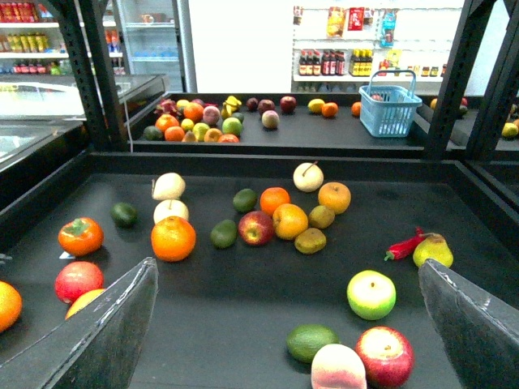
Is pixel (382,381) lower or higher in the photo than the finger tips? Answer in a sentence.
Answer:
Pixel (382,381) is lower in the photo.
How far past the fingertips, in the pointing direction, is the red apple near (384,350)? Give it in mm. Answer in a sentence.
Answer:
For the fingertips to be even with the red apple near (384,350), the arm must advance 215 mm.
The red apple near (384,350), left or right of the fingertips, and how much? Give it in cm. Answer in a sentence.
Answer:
The lateral move that lines the hand up with the red apple near (384,350) is 17.3 cm right.
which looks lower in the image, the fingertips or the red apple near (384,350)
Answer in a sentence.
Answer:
In the image, the red apple near (384,350) appears lower than the fingertips.
